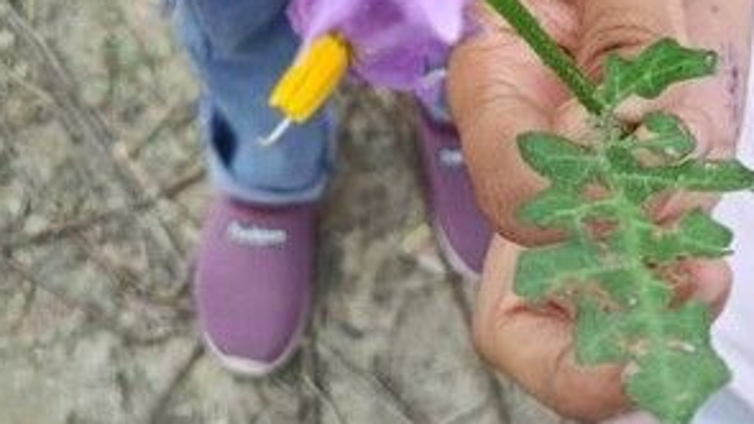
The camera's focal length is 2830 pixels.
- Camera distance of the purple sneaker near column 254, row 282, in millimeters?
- About 1949 millimeters
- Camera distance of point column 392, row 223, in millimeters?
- About 2040 millimeters
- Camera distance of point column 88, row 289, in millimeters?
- About 2020 millimeters
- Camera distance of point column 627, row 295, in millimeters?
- About 956 millimeters
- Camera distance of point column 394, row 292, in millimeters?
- About 2015 millimeters
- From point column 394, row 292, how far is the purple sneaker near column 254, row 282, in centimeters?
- About 11.8 centimeters
